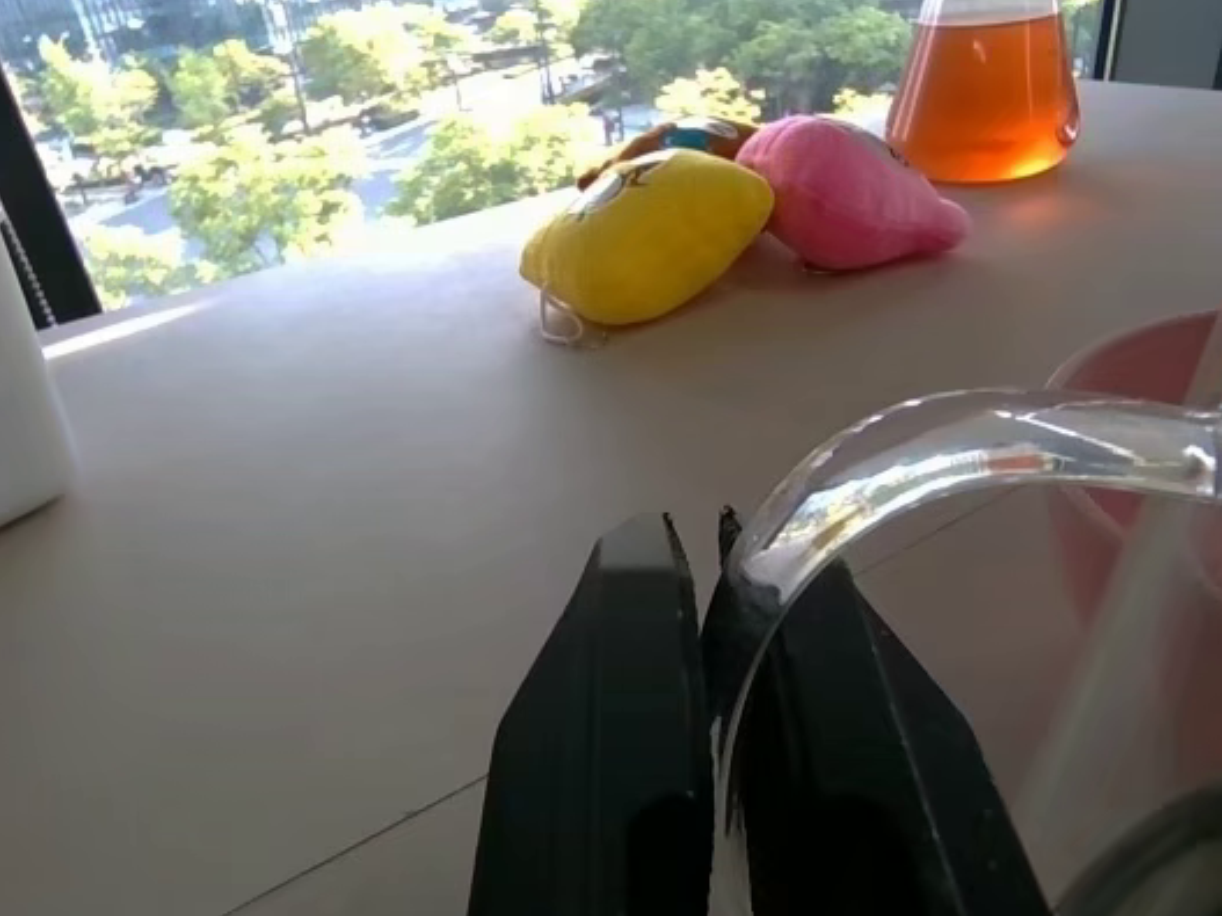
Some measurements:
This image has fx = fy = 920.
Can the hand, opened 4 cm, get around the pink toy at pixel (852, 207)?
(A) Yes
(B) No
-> B
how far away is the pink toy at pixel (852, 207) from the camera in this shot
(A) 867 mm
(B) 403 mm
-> B
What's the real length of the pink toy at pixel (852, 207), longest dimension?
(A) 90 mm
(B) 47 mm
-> A
